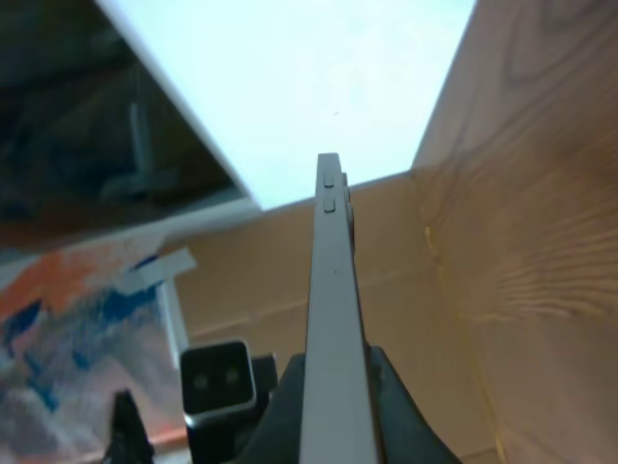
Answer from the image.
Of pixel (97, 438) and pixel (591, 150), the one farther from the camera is pixel (97, 438).
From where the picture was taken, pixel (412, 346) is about eight hundred seventy-six millimetres away.
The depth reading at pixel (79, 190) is one thousand thirty-nine millimetres.
